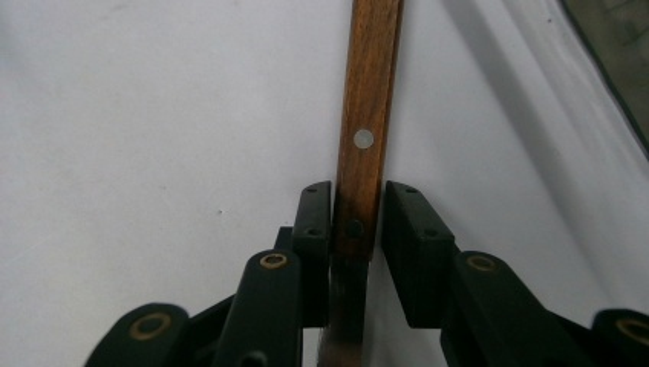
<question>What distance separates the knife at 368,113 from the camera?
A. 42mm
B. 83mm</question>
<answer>B.</answer>
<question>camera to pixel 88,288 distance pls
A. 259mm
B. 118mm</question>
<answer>B.</answer>
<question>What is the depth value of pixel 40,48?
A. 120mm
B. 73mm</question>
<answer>A.</answer>
